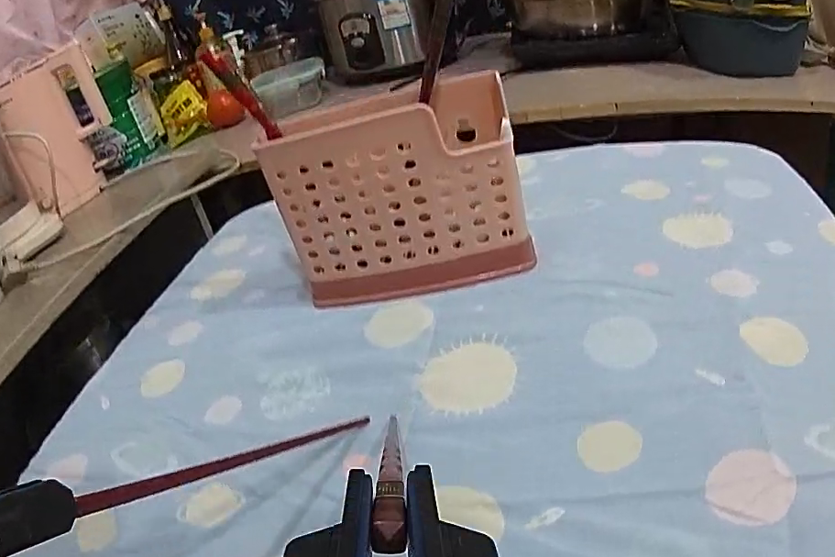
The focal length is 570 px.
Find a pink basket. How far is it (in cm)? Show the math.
Position in the image: (395, 193)
Opposite edges: (285, 222), (516, 166)
Size in pixels = sqrt((516 - 285)**2 + (222 - 166)**2) = 238 px
Actual size ~ 17.8 cm
Depth = focal length * actual size / size in pixels = 570 * 17.8 / 238 = 42.6 cm
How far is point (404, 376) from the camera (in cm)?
36.9
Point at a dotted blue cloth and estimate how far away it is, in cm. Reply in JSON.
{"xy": [696, 420], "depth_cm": 27.1}
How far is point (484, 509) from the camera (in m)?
0.273
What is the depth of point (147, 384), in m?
0.449
